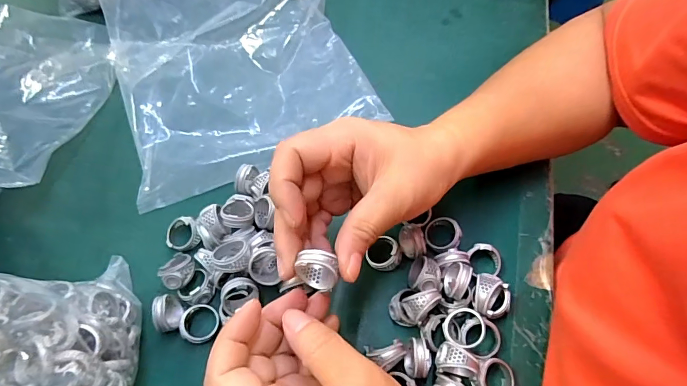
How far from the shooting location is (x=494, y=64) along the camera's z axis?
0.38 metres

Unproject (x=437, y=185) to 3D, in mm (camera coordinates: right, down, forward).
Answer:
(55, -4, 238)

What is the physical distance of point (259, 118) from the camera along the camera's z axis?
35.2 cm

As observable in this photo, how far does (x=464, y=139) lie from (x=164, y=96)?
0.805ft

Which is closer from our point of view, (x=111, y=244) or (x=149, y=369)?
(x=149, y=369)

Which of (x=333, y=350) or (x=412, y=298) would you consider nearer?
(x=333, y=350)

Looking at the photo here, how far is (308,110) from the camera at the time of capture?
36.1cm

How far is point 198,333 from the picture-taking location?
278 millimetres

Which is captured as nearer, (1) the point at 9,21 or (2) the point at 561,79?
(2) the point at 561,79

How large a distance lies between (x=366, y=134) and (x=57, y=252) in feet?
0.85

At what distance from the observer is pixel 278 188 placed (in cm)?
20.6

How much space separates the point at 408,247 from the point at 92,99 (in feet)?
1.01

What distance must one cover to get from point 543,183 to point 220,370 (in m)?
0.27

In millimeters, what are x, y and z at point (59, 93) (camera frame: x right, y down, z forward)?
(-249, -87, 356)

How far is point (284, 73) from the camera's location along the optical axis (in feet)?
1.25

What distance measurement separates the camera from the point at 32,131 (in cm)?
32.4

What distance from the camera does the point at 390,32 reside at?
0.41 metres

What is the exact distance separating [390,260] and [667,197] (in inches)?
6.23

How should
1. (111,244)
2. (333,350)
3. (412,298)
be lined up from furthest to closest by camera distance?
(111,244)
(412,298)
(333,350)

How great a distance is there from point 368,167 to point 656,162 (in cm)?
15.5

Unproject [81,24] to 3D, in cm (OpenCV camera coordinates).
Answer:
(-25.0, -16.1, 38.8)

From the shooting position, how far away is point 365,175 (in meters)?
0.22

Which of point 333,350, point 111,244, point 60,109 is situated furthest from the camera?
point 60,109
